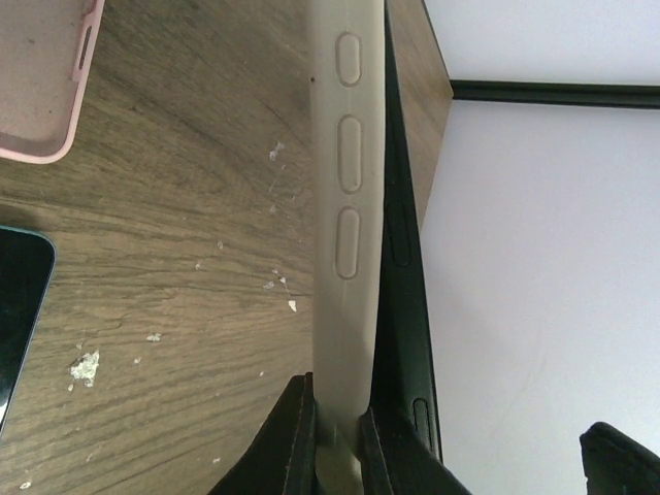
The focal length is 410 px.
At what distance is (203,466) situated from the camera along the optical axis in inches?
12.64

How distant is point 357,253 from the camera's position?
68 mm

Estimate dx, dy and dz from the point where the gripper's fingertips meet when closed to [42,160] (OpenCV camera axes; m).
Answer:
(-0.123, -0.073, 0.073)

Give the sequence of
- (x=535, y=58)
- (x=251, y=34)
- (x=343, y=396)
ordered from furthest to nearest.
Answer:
(x=535, y=58)
(x=251, y=34)
(x=343, y=396)

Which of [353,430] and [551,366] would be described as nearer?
[353,430]

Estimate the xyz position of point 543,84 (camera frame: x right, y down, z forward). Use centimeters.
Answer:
(38.6, -30.7, 73.6)

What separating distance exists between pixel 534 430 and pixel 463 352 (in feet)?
0.57

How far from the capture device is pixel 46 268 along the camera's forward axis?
17.5 cm

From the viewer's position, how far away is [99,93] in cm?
19.0

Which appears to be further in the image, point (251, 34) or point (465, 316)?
point (465, 316)

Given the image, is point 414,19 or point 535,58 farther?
point 535,58

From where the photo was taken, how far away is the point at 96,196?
199 millimetres

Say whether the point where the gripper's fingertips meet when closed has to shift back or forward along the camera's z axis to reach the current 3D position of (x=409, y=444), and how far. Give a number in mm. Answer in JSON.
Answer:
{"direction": "back", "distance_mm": 32}

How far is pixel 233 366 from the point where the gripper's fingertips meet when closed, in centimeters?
25.6

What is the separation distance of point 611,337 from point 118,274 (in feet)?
2.44

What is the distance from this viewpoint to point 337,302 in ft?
0.23

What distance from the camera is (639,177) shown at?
2.210 feet

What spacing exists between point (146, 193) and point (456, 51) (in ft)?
2.14

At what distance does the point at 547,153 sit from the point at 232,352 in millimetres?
681

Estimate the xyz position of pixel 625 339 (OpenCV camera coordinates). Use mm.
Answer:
(480, 146, 658)

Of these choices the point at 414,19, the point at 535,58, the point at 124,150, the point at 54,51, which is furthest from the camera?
the point at 535,58

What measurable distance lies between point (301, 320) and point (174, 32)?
0.28 metres

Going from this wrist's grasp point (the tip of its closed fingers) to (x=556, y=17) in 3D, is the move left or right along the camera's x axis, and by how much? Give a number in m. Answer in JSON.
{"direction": "right", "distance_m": 0.310}

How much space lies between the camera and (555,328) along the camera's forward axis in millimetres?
702

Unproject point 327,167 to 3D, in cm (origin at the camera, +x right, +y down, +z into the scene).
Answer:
(-0.1, -1.4, 6.7)

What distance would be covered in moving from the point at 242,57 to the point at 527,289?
0.65m

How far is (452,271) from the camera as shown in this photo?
2.568 ft
